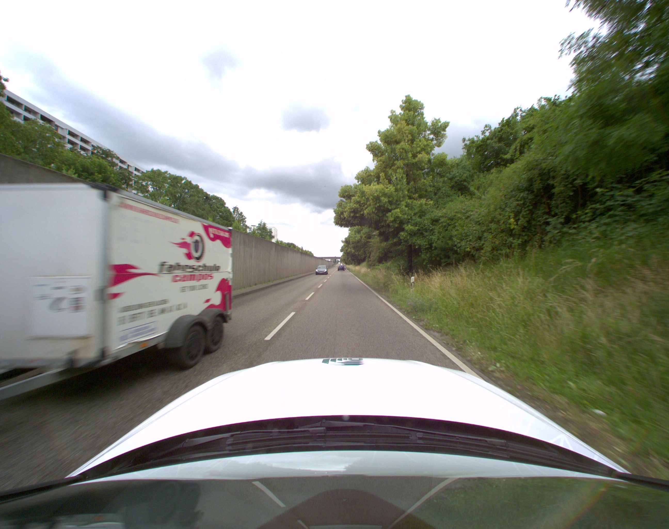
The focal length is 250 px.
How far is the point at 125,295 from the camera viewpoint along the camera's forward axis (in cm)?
341

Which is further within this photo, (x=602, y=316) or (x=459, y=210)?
(x=459, y=210)

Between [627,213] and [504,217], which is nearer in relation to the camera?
[627,213]

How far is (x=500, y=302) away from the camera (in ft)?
18.3

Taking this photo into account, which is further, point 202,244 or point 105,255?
point 202,244

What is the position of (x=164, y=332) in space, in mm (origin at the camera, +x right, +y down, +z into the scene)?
(-2459, 966, 3514)

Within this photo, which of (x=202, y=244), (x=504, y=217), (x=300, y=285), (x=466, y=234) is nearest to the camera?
(x=202, y=244)

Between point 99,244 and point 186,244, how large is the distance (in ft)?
3.40

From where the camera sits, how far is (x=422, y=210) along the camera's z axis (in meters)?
12.8

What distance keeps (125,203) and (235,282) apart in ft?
9.38

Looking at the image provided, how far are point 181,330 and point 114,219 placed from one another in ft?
5.92

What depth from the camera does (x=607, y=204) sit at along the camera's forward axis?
240 inches

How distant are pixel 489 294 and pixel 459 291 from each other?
783mm

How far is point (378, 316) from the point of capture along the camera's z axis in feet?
24.2

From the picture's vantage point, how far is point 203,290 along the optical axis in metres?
4.56

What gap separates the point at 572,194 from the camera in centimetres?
742

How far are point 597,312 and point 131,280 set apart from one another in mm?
6834

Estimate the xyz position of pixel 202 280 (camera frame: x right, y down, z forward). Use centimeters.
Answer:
(-247, 31, 454)

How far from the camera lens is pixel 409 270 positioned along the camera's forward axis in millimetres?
15361

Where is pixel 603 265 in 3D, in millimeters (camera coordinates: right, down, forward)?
(4784, 45, 4540)

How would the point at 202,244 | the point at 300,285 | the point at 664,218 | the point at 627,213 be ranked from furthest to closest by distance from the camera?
the point at 300,285
the point at 627,213
the point at 664,218
the point at 202,244

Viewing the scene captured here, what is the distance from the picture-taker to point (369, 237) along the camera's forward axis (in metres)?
35.3

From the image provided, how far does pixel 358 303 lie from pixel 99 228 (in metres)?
7.87
